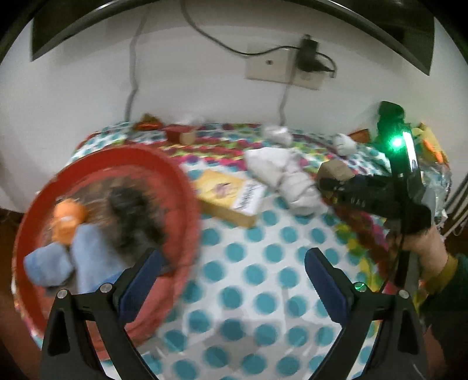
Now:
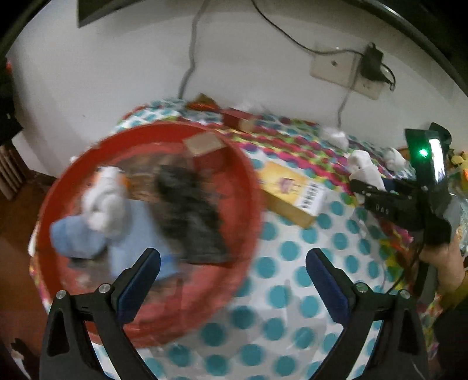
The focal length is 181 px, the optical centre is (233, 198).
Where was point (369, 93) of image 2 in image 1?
[309, 84]
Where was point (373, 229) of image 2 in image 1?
[324, 217]
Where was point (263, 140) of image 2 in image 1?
[205, 150]
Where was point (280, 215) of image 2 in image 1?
[222, 219]
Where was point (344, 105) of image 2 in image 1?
[284, 101]
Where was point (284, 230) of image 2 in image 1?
[227, 233]
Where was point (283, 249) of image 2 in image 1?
[229, 251]
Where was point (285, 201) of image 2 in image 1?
[221, 205]
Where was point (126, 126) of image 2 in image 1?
[80, 155]
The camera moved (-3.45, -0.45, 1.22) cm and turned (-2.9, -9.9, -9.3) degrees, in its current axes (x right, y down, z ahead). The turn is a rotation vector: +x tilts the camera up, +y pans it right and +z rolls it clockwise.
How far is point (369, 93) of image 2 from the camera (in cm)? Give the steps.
Same point in image 1: (309, 84)
Lens distortion: too large to triangulate
Depth ≈ 25.8 cm
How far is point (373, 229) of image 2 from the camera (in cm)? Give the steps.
Same point in image 1: (324, 217)
Lens distortion: too large to triangulate
Depth ≈ 20.2 cm
